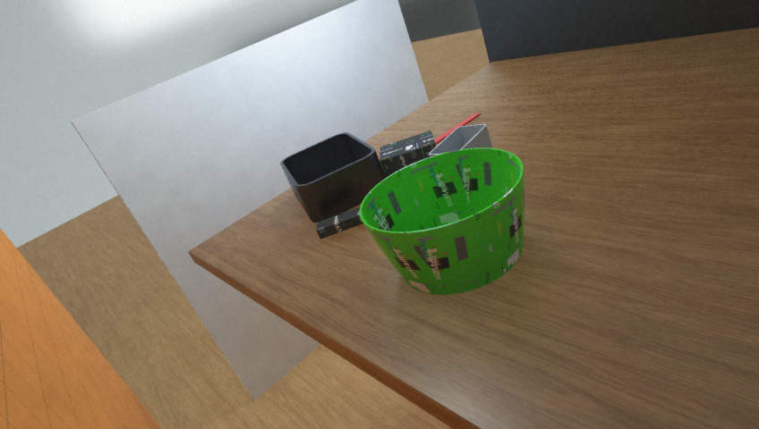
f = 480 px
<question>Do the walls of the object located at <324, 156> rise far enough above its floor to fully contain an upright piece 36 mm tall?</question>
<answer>yep</answer>
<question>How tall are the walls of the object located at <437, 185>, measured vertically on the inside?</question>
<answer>~98 mm</answer>
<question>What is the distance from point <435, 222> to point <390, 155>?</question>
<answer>~262 mm</answer>
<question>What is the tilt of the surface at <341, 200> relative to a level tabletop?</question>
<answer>~90 deg</answer>
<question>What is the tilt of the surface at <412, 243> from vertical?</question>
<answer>~9 deg</answer>
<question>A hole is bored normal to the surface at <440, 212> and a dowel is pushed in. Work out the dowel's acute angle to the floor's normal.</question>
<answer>~76 deg</answer>
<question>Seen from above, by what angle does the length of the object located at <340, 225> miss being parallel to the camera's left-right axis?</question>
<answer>~6 deg</answer>
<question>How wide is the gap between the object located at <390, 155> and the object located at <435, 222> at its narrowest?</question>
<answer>~228 mm</answer>
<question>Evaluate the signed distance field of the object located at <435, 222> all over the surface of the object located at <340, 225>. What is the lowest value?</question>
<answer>~122 mm</answer>
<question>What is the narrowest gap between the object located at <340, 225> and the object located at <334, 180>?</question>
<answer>~34 mm</answer>
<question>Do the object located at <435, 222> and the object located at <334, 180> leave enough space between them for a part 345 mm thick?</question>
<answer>nope</answer>
